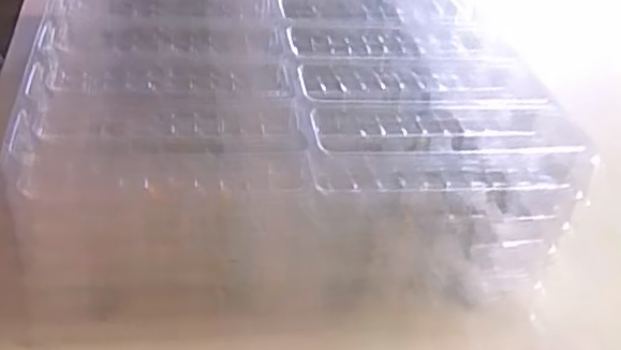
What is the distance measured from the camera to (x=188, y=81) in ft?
1.593

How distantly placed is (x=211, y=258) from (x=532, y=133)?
22.1 cm

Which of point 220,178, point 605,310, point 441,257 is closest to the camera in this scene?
point 220,178

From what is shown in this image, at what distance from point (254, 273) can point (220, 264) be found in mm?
24

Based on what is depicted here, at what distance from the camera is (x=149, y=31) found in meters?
0.515

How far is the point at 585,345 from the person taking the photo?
0.493 meters

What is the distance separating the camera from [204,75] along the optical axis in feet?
1.609

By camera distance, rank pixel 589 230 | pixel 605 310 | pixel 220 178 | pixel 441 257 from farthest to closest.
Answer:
pixel 589 230 → pixel 605 310 → pixel 441 257 → pixel 220 178

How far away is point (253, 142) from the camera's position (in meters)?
0.432

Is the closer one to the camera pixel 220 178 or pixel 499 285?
pixel 220 178

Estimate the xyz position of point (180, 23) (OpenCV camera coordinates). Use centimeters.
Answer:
(-10.2, -12.0, 53.3)

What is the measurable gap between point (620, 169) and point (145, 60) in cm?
46.8

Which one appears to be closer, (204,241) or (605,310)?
(204,241)

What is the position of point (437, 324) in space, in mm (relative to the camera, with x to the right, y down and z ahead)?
(85, 101, 482)

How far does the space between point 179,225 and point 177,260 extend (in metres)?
0.026

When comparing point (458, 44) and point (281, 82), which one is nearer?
point (281, 82)

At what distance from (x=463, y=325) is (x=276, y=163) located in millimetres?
179

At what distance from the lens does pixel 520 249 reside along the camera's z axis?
468mm

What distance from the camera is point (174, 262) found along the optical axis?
41.5 centimetres

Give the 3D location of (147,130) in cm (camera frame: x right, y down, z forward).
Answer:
(-10.4, -2.9, 43.6)

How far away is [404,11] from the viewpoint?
0.616 metres

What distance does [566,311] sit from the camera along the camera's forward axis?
0.512 metres

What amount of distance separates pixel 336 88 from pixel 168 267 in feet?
0.596
